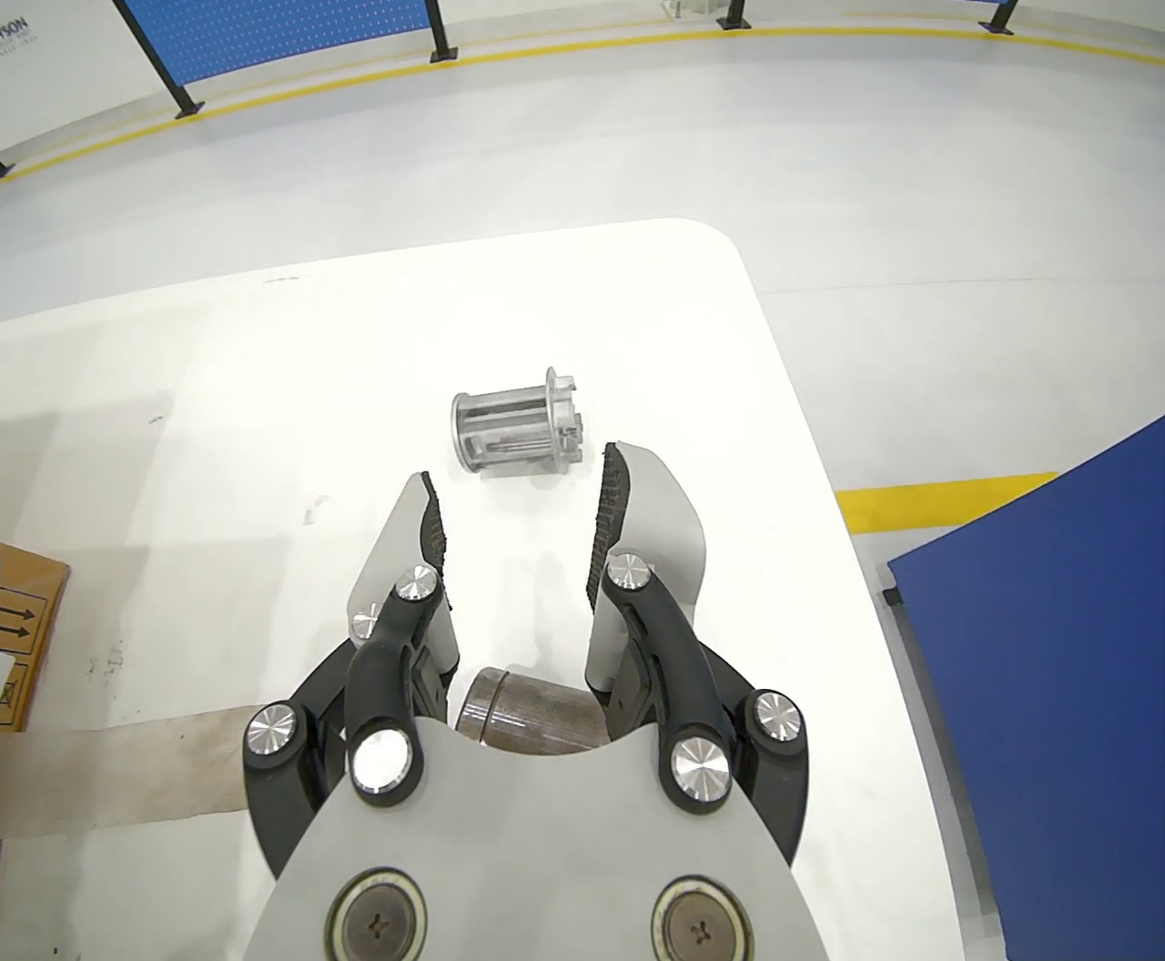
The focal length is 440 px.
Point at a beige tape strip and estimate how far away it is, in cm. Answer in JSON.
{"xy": [171, 769], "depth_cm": 21.2}
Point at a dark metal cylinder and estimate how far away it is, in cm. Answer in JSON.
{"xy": [511, 712], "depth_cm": 16.3}
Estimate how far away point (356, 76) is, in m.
1.99
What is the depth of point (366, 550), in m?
0.25
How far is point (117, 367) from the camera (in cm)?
33.6
